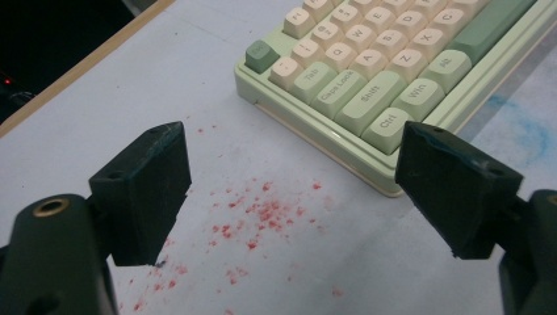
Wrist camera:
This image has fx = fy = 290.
Query: Distance from the point at x=453, y=62 to the point at x=461, y=142? Use m.
Result: 0.086 m
Query: Camera distance of the point at x=434, y=286? Use m.
Result: 0.124 m
Query: What's farther from the viewpoint: the point at x=260, y=106 or the point at x=453, y=62?
Result: the point at x=260, y=106
